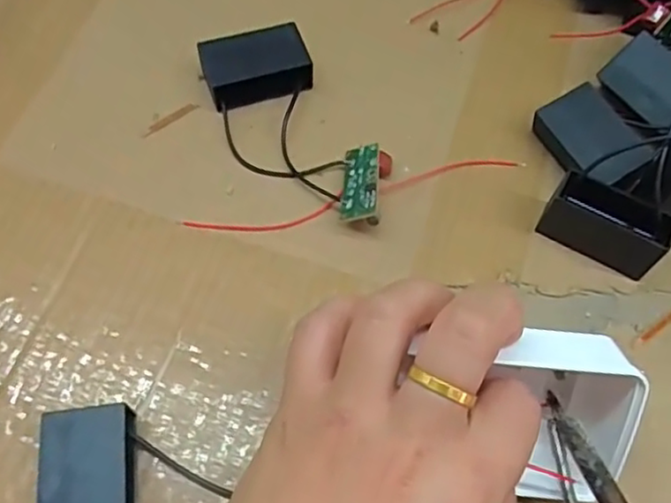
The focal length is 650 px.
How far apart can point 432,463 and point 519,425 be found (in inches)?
1.32

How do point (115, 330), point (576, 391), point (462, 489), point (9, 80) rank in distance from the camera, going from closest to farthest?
point (462, 489) → point (576, 391) → point (115, 330) → point (9, 80)

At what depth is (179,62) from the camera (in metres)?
0.318

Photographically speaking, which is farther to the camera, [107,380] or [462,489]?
[107,380]

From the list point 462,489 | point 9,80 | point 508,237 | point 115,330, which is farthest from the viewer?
point 9,80

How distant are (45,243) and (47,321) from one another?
1.42 inches

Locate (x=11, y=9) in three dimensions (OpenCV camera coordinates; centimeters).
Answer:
(-16.4, -12.3, 33.1)

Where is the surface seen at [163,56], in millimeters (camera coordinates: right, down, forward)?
(-84, -95, 319)

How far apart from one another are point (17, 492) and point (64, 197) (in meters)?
0.121

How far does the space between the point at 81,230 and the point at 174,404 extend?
0.087 m

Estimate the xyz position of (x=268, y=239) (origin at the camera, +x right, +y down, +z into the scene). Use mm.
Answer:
(-28, -5, 275)

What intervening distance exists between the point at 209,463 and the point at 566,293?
0.516 feet

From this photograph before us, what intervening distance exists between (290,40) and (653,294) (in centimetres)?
19.7

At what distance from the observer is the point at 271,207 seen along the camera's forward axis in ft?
0.927

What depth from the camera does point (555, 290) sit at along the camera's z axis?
26.8 cm

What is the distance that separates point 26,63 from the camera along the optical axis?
1.039 ft

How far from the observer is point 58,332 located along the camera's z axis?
0.251 m

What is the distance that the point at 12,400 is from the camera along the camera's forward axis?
0.240 meters

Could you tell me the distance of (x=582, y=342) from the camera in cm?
20.9

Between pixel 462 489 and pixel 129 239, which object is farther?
pixel 129 239

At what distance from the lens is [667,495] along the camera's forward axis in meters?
0.233

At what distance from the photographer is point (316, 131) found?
29.9 centimetres

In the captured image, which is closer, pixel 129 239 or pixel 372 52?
pixel 129 239
